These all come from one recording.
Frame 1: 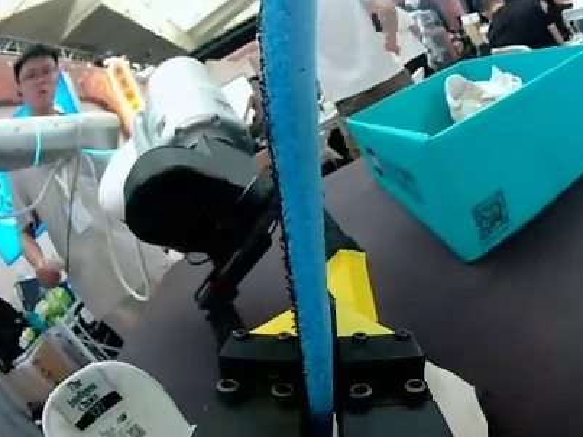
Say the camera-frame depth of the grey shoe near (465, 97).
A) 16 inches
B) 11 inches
A)
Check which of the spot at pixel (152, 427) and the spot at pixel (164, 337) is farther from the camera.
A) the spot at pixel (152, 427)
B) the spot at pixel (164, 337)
B)
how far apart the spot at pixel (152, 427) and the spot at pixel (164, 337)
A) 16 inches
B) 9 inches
A)
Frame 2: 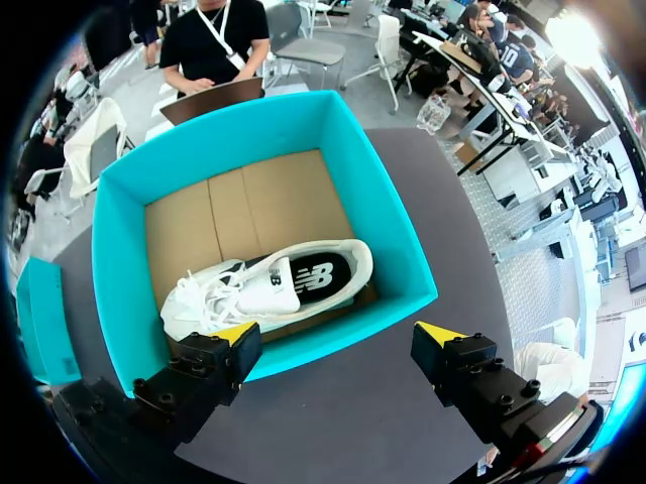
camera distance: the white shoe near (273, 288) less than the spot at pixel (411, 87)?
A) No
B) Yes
B)
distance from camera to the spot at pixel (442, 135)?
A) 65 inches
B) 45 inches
A)
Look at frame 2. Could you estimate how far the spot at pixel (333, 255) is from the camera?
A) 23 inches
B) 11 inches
B)
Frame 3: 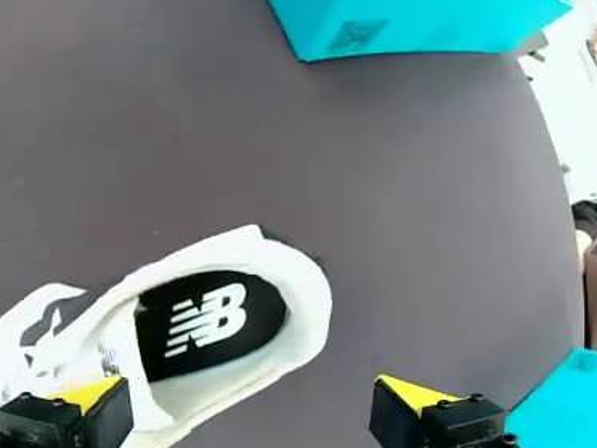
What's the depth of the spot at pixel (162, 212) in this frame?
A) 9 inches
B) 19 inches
A)
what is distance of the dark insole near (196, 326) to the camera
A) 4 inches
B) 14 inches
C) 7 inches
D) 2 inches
C)
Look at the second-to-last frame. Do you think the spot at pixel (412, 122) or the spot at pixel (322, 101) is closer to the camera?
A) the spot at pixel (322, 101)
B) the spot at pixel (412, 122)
A)
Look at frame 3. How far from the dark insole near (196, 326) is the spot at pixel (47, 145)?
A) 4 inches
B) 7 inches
B)
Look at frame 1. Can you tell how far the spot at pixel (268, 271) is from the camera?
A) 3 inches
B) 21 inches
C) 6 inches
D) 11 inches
B)
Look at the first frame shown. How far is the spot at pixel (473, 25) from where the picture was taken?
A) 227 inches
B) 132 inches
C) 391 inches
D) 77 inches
B)
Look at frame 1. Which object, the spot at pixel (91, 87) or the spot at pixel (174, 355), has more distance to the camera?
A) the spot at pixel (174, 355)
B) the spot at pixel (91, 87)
B)
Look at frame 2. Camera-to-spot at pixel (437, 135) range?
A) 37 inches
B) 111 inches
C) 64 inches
C)
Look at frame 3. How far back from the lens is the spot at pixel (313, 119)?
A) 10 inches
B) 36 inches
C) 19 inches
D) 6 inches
A)
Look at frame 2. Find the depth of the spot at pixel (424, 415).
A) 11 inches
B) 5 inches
A)
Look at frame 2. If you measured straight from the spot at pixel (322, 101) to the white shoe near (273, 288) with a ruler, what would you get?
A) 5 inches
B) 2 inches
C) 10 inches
C)
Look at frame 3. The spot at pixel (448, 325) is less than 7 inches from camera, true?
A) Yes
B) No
B)
